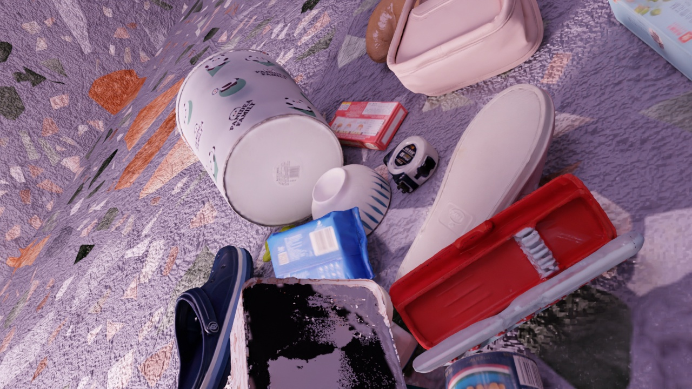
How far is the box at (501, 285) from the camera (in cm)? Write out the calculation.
Opposite edges: (415, 370), (640, 234)
True span parallel to the image plane ≈ 21.9 cm
Apparent span = √((640 − 415)² + (370 − 234)²) = 263 px
Focal length ≈ 500 px
Depth = focal length × true span ÷ apparent span = 500 × 21.9 ÷ 263 = 41.6 cm
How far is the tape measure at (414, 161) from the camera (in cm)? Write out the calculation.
Opposite edges: (394, 181), (434, 147)
True span parallel to the image plane ≈ 6.9 cm
Apparent span = √((434 − 394)² + (181 − 147)²) = 52 px
Depth = focal length × true span ÷ apparent span = 500 × 6.9 ÷ 52 = 66.3 cm
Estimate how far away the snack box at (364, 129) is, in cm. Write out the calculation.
Opposite edges: (329, 123), (401, 123)
True span parallel to the image plane ≈ 11.6 cm
Apparent span = 401 − 329 = 72 px
Depth = focal length × true span ÷ apparent span = 500 × 11.6 ÷ 72 = 80.6 cm
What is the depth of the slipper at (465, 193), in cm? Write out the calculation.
Opposite edges: (545, 91), (396, 279)
True span parallel to the image plane ≈ 25.0 cm
Apparent span = √((545 − 396)² + (279 − 91)²) = 240 px
Depth = focal length × true span ÷ apparent span = 500 × 25.0 ÷ 240 = 52.1 cm
